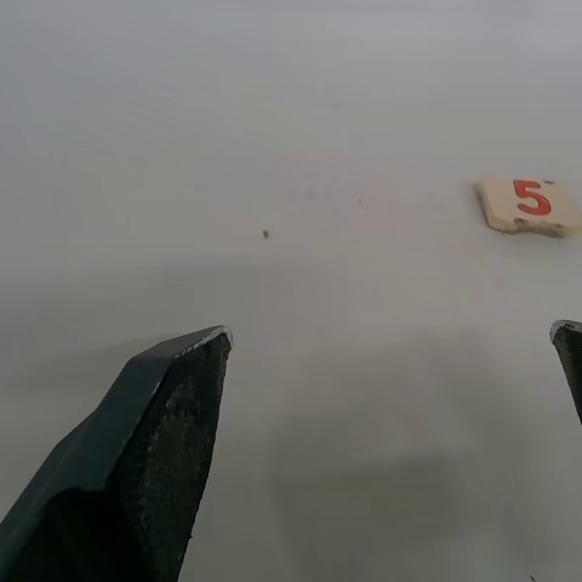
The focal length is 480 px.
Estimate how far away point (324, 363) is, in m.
0.126
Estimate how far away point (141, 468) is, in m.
0.061
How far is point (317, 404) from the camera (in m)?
0.118
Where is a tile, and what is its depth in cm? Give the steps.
Position in the image: (525, 205)
Edges: (481, 203), (577, 210)
Size in pixels = sqrt((577 - 481)**2 + (210 - 203)**2) = 96 px
Real size ~ 3.8 cm
Distance from the camera = focal length * real size / size in pixels = 480 * 3.8 / 96 = 19.0 cm
